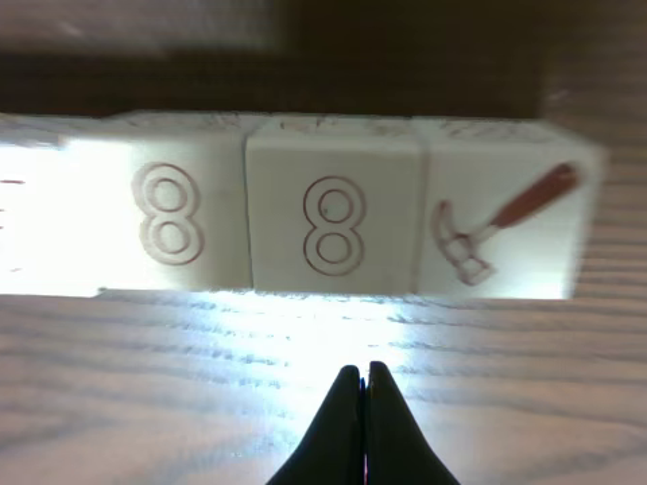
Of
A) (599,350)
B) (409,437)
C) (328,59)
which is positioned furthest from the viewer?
(599,350)

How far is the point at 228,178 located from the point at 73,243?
31 millimetres

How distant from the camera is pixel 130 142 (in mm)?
74

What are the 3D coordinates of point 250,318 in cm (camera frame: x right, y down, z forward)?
(-2.0, 2.1, 12.1)

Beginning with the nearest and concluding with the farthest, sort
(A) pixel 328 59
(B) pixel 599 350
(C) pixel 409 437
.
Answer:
(C) pixel 409 437, (A) pixel 328 59, (B) pixel 599 350

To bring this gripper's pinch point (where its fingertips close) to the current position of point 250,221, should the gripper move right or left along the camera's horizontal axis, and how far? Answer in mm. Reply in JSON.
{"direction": "left", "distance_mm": 20}

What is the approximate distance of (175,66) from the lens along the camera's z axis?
96mm

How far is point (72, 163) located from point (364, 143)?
49 millimetres

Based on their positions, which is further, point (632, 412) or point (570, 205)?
point (632, 412)

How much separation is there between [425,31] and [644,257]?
80 mm

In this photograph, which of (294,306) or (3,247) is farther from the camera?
(294,306)

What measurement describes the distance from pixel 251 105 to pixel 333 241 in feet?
0.133

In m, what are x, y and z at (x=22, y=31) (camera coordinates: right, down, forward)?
(-0.063, -0.044, 0.095)

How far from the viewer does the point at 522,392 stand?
126 millimetres

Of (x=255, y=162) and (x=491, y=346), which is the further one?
(x=491, y=346)

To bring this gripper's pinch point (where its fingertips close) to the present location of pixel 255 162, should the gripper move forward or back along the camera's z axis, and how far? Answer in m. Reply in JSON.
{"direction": "back", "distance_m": 0.021}

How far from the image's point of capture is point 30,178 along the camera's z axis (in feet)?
0.252

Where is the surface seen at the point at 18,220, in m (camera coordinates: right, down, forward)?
(-0.053, -0.004, 0.079)

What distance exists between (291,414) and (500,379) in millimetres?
63

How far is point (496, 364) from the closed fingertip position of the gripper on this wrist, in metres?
0.051

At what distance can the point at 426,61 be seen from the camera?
0.302 feet

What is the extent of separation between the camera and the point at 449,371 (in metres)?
0.124

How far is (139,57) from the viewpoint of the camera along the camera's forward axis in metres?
0.096

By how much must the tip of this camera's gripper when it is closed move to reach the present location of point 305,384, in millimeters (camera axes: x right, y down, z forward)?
(-12, 7, 35)

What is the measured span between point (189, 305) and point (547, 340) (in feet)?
0.326

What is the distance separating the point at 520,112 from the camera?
0.311ft

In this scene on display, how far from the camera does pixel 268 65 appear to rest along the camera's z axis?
0.095m
